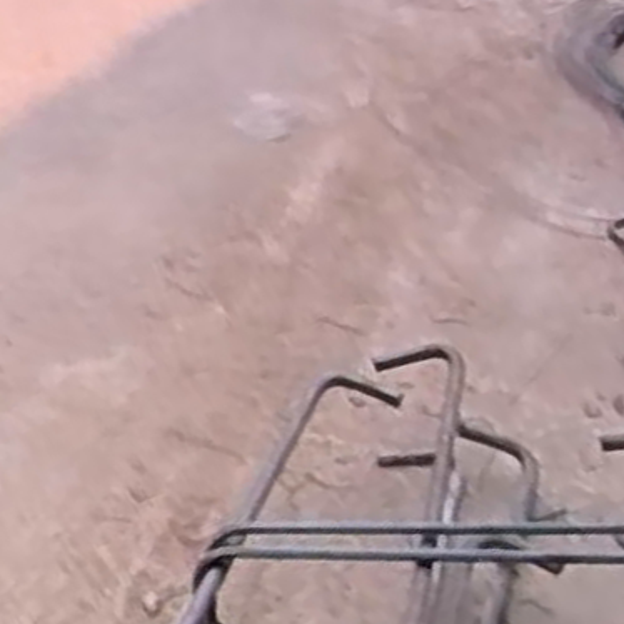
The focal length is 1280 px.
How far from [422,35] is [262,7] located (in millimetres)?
178

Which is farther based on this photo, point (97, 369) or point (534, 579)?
point (97, 369)

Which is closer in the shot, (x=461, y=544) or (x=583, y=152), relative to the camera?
(x=461, y=544)

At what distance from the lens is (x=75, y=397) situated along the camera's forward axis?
75.3cm

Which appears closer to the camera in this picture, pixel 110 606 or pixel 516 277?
pixel 110 606

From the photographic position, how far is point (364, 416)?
30.26 inches

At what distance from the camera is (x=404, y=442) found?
0.733m

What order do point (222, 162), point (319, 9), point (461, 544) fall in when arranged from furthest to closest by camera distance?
point (319, 9), point (222, 162), point (461, 544)

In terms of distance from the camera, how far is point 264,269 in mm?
881

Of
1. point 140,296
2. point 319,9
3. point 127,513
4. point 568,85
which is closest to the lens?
point 127,513

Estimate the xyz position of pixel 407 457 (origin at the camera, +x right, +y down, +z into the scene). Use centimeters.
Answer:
(5.4, 8.2, 71.8)

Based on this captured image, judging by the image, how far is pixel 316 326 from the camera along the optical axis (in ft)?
2.732

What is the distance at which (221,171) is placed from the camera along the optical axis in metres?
1.000

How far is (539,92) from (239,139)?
1.019 ft

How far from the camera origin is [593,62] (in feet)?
4.015

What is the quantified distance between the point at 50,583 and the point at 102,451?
0.101 m

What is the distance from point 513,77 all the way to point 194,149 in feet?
1.178

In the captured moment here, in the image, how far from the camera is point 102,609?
2.018 feet

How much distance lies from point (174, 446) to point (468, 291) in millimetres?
254

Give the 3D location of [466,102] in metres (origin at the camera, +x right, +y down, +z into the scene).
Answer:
(0.142, -0.192, 1.177)

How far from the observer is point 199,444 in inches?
28.58

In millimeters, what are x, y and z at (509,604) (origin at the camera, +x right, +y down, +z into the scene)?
(98, 145, 631)

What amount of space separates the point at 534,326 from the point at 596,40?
538mm
